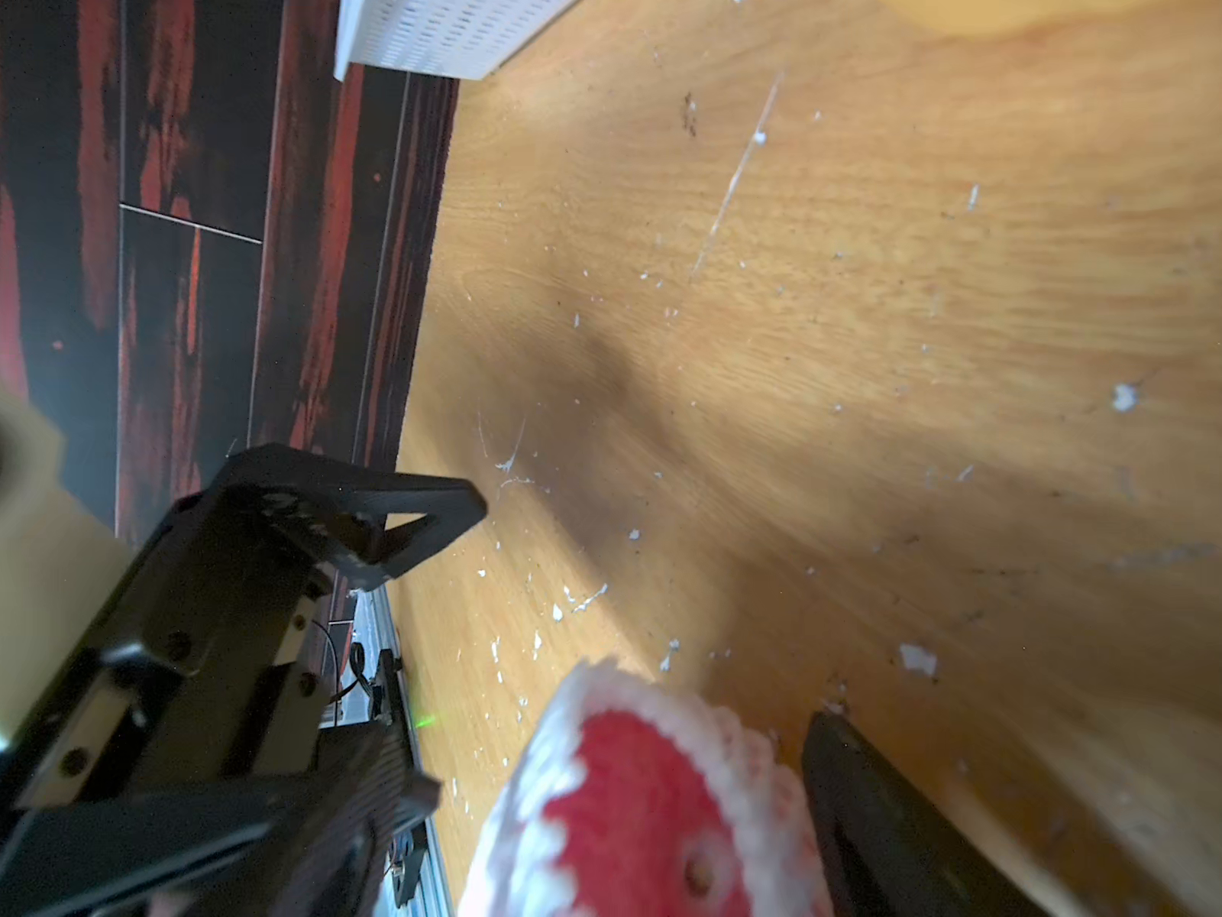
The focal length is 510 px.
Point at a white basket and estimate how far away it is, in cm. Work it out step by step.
Position in the image: (458, 40)
Edges: (337, 39), (528, 39)
Apparent size = 528 - 337 = 191 px
Actual size: about 11.6 cm
Depth = focal length * actual size / apparent size = 510 * 11.6 / 191 = 31.0 cm
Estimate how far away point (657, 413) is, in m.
0.189
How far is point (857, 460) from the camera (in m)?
0.122
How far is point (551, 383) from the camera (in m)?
0.266
